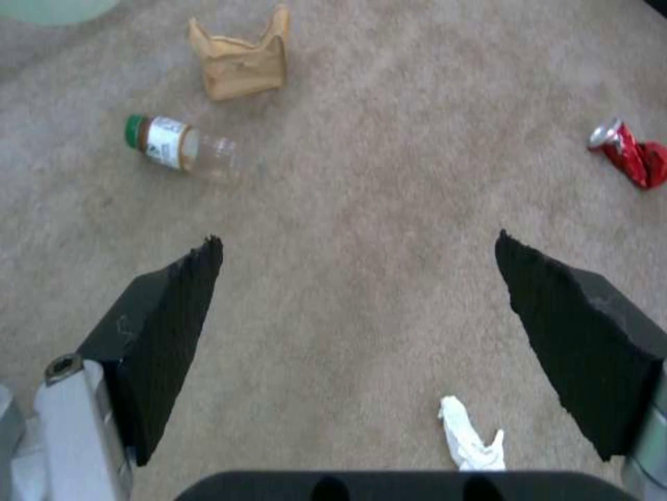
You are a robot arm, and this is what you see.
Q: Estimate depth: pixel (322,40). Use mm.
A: 665 mm
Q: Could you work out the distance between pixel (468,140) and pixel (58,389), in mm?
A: 653 mm
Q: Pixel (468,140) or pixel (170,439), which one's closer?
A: Pixel (170,439)
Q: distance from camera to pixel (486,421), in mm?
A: 455 mm
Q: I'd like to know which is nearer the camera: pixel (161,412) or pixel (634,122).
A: Pixel (161,412)
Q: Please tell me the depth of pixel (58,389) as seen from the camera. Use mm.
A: 65 mm
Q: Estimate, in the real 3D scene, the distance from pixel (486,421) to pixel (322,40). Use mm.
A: 573 mm
